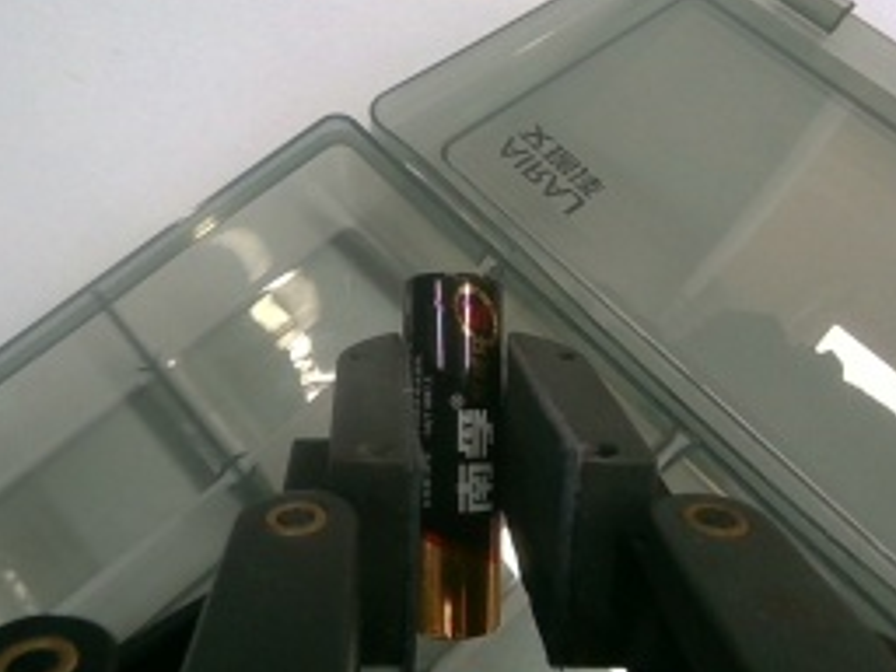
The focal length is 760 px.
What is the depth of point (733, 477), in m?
0.17
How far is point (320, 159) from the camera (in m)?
0.17
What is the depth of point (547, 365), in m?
0.10
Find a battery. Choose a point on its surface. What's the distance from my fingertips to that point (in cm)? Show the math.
Where the fingertips would meet: pixel (443, 411), depth ≈ 11.2 cm
Battery: pixel (453, 306), depth ≈ 11.0 cm
Forward = object depth - fingertip depth = 11.0 - 11.2 = -0.2 cm
Right of the fingertips ≈ 0.1 cm
Down from the fingertips ≈ -1.5 cm
Straight-line distance = √(forward² + right² + down²) = √((-0.2)² + 0.1² + (-1.5)²) = 1.5 cm
